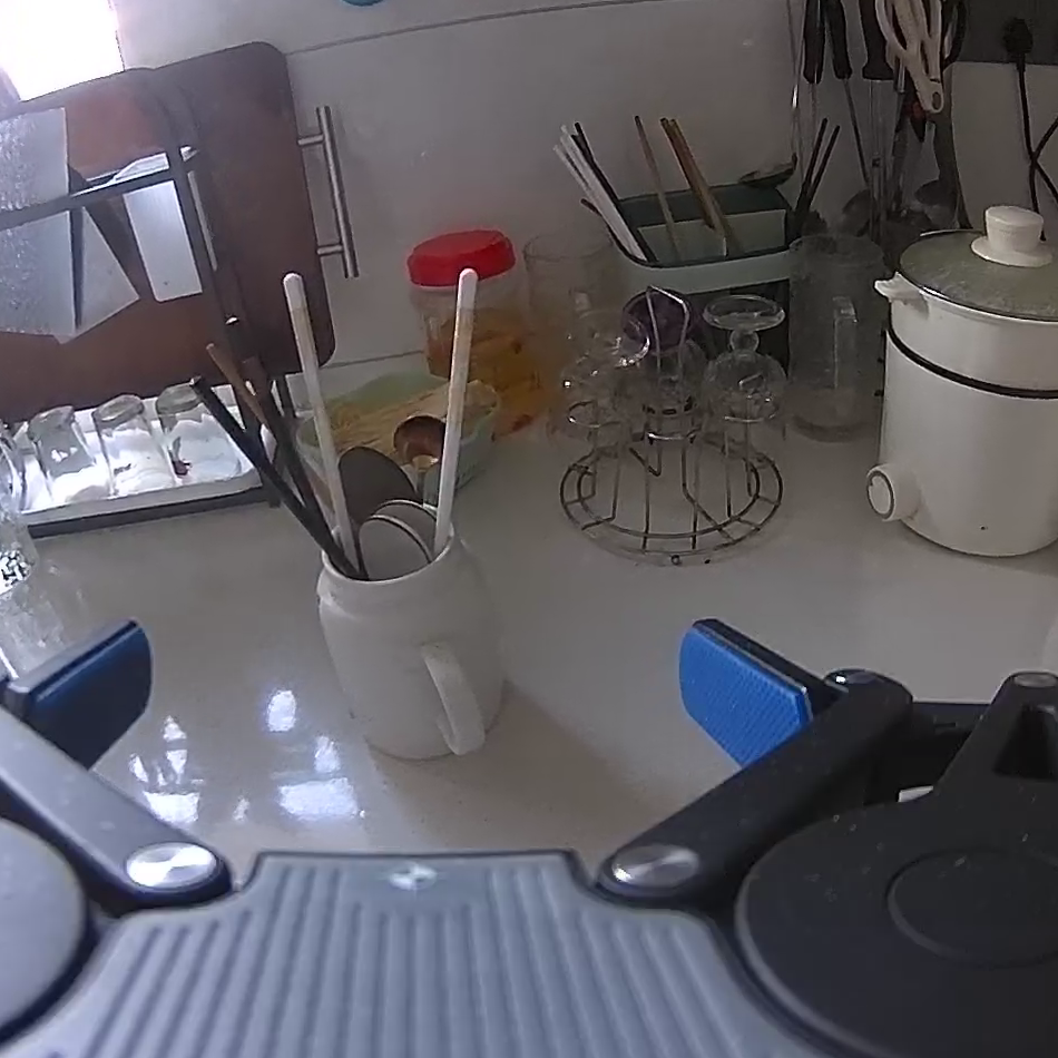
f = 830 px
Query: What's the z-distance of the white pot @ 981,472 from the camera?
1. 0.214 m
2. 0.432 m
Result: 2.
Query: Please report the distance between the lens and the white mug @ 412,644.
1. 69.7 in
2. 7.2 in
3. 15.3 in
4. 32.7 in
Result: 3.
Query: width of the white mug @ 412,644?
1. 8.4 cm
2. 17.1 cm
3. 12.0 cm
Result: 1.
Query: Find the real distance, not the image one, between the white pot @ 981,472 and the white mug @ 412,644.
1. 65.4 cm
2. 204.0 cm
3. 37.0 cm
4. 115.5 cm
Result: 3.
